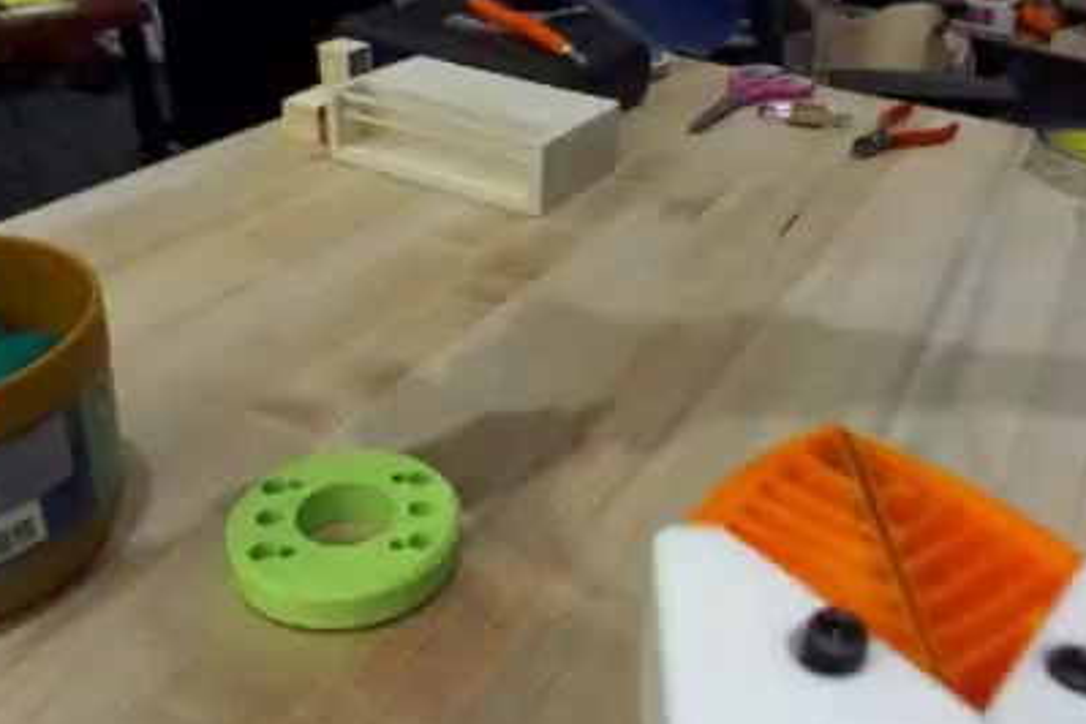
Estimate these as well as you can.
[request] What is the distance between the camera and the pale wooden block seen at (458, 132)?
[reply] Around 27.3 inches.
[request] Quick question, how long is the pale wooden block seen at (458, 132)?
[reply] Estimated 8.3 inches.
